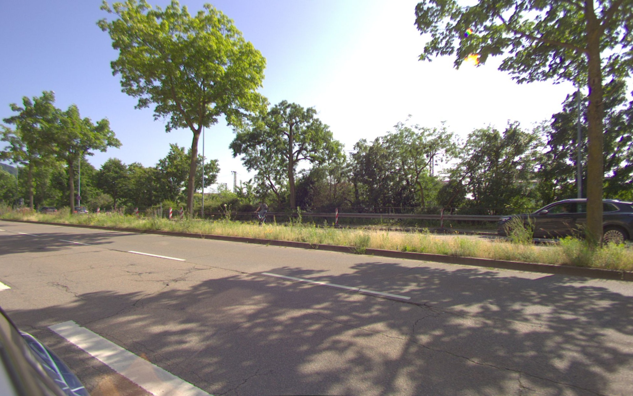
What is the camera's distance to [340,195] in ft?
98.8

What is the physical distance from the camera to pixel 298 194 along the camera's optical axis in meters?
29.7

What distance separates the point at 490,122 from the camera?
21332 millimetres

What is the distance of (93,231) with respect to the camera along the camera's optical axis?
1772cm

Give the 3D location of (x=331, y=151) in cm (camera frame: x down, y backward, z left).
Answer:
(-387, -2915, -174)

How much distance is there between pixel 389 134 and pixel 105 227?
1933 cm

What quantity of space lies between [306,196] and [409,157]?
965cm

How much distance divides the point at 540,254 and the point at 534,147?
618 inches

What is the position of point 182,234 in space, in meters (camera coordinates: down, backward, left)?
(1.56, -13.94, 5.49)

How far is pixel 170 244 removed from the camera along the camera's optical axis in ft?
37.5

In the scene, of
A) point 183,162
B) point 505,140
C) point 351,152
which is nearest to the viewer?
point 505,140

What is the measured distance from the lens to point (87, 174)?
5837cm

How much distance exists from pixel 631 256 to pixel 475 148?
19.6 meters

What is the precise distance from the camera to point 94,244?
1223 cm

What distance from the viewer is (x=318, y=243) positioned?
9.81m

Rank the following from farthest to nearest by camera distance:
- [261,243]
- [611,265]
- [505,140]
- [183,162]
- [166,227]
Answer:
[183,162] → [505,140] → [166,227] → [261,243] → [611,265]

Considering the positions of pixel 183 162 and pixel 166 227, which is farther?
pixel 183 162

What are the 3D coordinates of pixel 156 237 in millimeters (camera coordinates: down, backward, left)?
(1672, -14025, 6625)

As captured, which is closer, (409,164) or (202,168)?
(409,164)

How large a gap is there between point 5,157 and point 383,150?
32.4m

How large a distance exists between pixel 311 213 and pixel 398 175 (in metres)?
8.86

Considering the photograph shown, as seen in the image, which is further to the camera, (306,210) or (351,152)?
(306,210)

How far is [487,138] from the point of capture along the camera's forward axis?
2047cm
